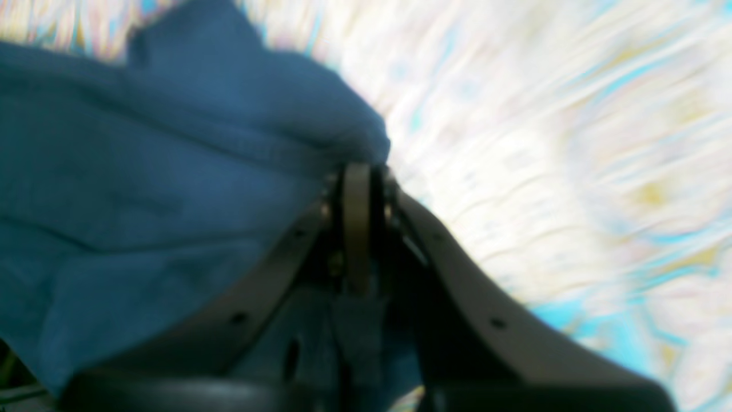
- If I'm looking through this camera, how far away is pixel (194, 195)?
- 18.7 centimetres
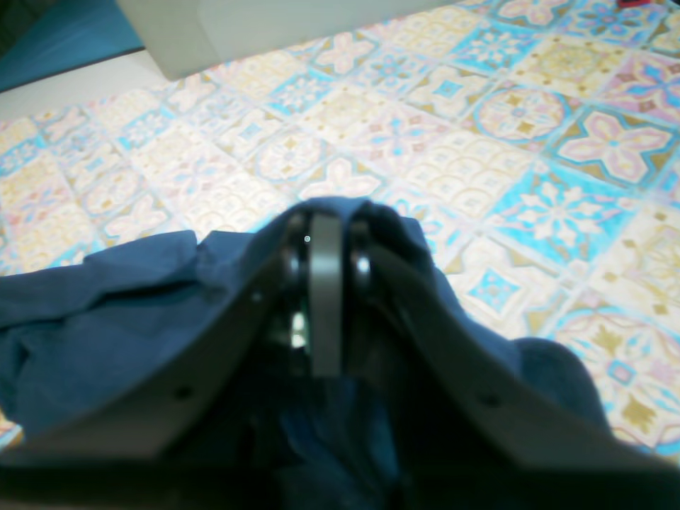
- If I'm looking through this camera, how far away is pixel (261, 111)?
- 49.9 centimetres
